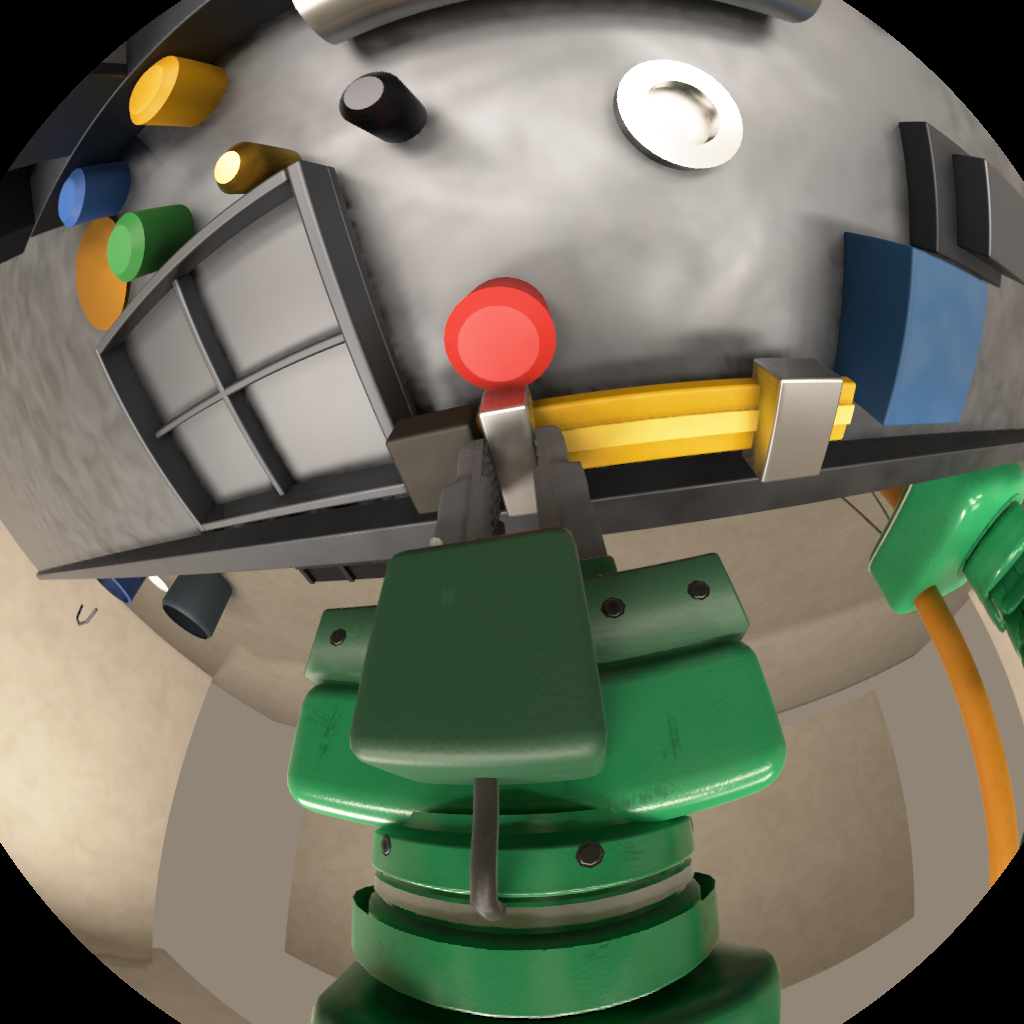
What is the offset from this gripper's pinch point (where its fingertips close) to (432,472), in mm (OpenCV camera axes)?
(-37, 5, 5)

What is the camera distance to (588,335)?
0.167 m

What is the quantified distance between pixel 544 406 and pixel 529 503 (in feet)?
0.144

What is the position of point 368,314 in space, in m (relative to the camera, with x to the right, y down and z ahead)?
(-0.068, -0.093, 0.147)

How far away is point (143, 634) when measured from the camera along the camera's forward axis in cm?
292.4

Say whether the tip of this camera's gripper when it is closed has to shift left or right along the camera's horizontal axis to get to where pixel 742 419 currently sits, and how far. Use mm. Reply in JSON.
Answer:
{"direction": "right", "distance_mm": 105}

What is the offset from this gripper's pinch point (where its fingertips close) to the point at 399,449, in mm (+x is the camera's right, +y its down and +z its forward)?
(-51, -5, -3)

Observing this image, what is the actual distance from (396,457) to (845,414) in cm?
23.1

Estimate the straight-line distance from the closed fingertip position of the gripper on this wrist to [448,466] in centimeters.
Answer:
3.0

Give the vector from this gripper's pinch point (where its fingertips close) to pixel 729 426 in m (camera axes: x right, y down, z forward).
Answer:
(0.099, -0.017, -0.009)

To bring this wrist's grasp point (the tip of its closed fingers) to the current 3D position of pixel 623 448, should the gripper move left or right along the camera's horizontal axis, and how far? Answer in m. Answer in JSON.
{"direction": "right", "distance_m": 0.050}

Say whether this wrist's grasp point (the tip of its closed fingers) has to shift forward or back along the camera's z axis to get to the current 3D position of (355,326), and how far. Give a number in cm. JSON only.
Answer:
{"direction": "back", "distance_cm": 2.1}

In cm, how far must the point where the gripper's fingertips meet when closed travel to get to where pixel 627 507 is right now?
8.1

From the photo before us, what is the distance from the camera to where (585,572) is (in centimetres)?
8.5

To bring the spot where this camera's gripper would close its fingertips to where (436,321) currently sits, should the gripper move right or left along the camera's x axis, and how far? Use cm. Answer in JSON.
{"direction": "left", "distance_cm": 4.0}

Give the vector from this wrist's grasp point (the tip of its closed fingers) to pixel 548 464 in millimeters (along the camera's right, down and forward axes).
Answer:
(11, 6, -32)

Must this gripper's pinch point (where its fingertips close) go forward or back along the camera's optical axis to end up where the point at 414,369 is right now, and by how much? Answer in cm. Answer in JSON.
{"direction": "forward", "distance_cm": 2.6}

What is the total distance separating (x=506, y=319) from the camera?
12.1 cm

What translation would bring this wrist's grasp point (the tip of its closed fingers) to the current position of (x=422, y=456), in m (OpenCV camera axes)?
(-0.041, -0.002, -0.001)
